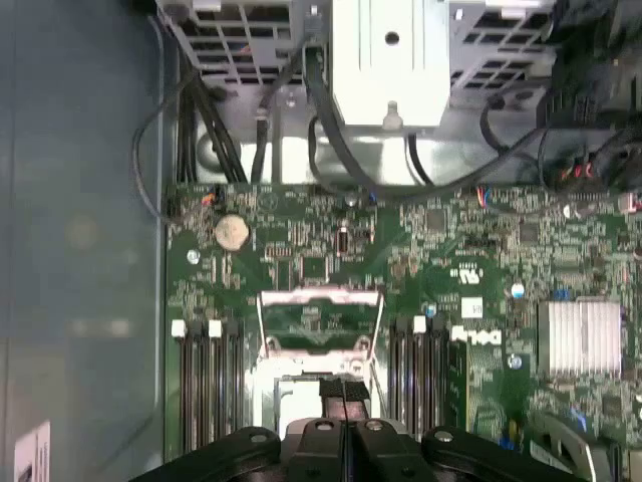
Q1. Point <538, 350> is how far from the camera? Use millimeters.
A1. 245

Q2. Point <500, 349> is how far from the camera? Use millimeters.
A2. 244

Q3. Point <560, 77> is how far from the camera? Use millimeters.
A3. 204

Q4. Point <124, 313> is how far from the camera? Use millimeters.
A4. 192

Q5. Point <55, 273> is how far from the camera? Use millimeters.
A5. 139

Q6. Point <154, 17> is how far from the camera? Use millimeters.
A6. 225

